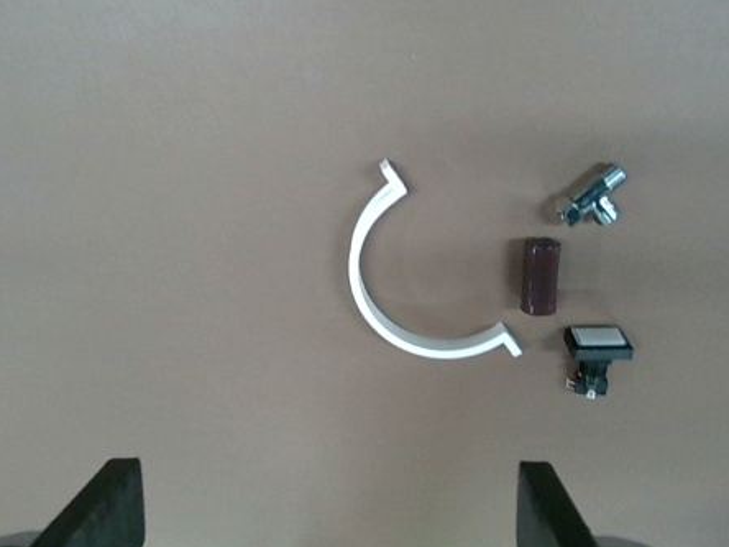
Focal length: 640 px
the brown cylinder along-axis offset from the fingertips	35.2 cm
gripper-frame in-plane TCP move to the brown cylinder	right: 14.7 cm; up: 3.7 cm
